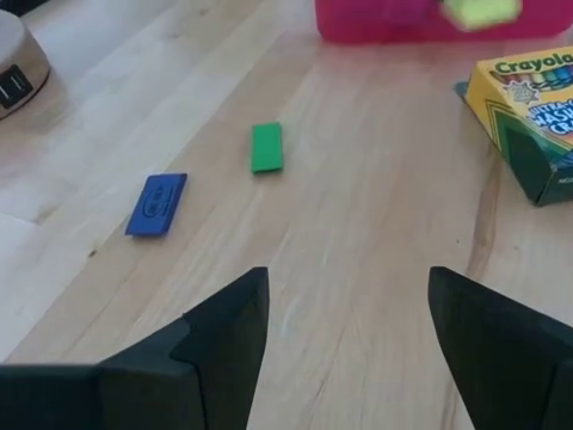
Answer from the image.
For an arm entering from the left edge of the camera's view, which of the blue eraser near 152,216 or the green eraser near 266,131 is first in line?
the blue eraser
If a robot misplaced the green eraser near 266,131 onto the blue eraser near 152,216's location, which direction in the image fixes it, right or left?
right
